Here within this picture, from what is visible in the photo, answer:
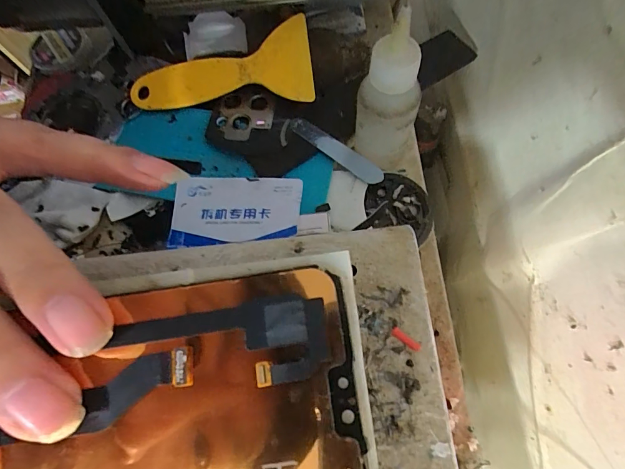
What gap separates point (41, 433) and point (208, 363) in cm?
14.2

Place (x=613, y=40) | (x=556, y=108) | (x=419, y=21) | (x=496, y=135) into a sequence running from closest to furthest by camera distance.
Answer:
1. (x=613, y=40)
2. (x=556, y=108)
3. (x=496, y=135)
4. (x=419, y=21)

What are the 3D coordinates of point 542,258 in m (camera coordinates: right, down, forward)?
(0.141, 0.015, 0.225)

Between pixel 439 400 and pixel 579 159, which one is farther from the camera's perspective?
pixel 579 159

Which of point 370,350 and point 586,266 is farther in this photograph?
point 586,266

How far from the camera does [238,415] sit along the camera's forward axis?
0.751 ft

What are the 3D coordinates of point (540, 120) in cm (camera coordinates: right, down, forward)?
(13.8, -6.9, 22.3)

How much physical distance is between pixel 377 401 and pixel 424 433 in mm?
20

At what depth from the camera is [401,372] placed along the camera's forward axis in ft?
0.489

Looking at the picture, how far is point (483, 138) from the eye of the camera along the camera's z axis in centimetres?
29.8

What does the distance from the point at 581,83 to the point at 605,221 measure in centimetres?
7.4

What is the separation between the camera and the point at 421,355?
150mm

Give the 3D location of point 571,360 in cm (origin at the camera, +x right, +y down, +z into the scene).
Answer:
(14.8, 7.2, 20.9)

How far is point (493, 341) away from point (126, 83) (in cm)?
36.5

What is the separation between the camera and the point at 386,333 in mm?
154

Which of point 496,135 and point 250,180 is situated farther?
point 496,135

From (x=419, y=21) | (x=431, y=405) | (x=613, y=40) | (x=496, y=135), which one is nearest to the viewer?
(x=431, y=405)

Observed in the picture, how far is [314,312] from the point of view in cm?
10.3

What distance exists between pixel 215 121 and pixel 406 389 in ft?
0.695

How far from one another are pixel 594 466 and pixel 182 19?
15.03 inches

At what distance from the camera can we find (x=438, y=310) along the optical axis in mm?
230

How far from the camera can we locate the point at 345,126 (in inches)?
10.01

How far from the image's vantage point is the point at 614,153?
0.555ft
